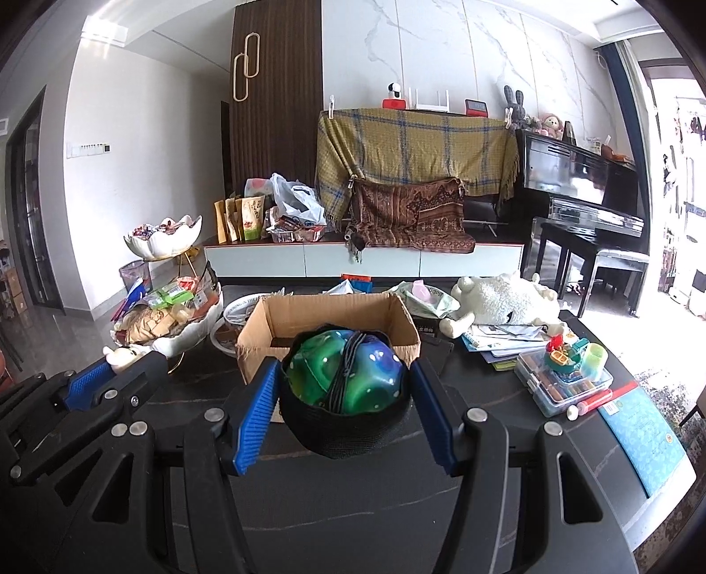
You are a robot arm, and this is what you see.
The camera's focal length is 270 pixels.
Which is at a greater distance from the camera, the plush toy at (x=499, y=298) or the snack bowl at (x=184, y=338)? Use a full sentence.
Comparing the plush toy at (x=499, y=298) with the snack bowl at (x=184, y=338), the object at greater depth is the plush toy.
Which is at a greater distance from the camera, the spot at (x=422, y=404) or the cardboard box at (x=338, y=311)? Use a full sentence.
Comparing the spot at (x=422, y=404) with the cardboard box at (x=338, y=311), the object at greater depth is the cardboard box at (x=338, y=311).
Which is at a greater distance from the camera, the spot at (x=374, y=426) or the spot at (x=425, y=102)? Use a full sentence.
Comparing the spot at (x=374, y=426) with the spot at (x=425, y=102), the object at greater depth is the spot at (x=425, y=102).
